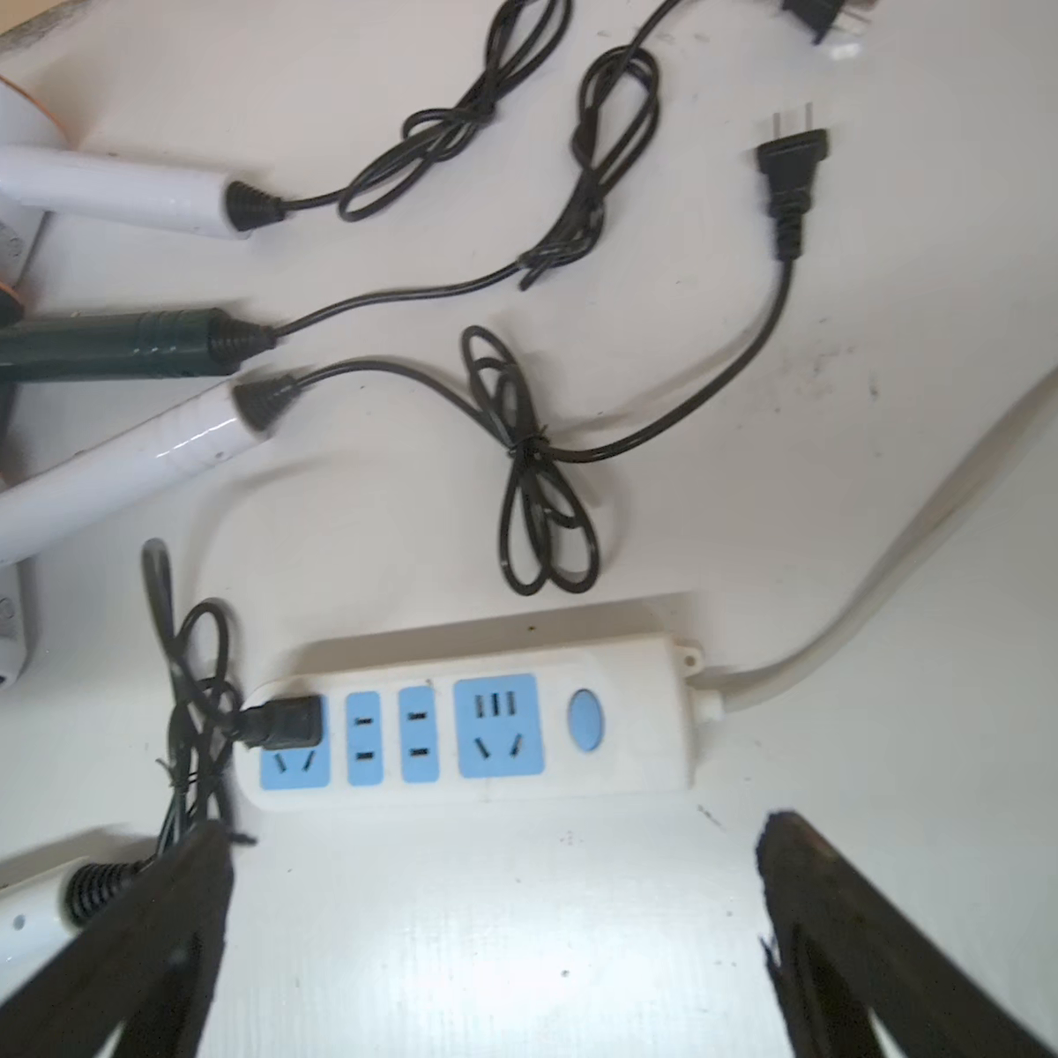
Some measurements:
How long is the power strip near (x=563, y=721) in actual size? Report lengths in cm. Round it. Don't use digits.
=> Sixteen centimetres
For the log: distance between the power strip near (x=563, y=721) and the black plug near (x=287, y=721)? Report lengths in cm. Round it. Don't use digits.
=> Eleven centimetres
